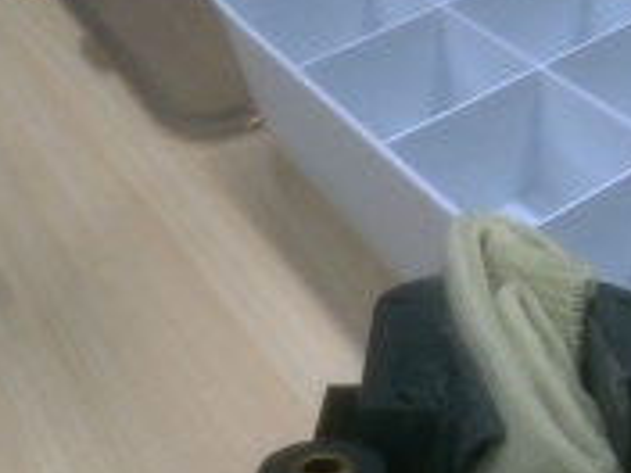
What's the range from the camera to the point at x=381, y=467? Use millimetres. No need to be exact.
68
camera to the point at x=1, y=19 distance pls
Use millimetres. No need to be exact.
504
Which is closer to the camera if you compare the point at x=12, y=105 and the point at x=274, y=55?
point at x=274, y=55
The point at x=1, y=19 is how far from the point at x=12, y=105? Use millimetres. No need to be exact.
101
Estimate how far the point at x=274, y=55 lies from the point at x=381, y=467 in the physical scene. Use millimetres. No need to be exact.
210
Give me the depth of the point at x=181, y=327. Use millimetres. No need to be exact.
296
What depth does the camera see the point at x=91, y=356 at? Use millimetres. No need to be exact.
295
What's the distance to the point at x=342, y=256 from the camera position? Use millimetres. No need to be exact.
304
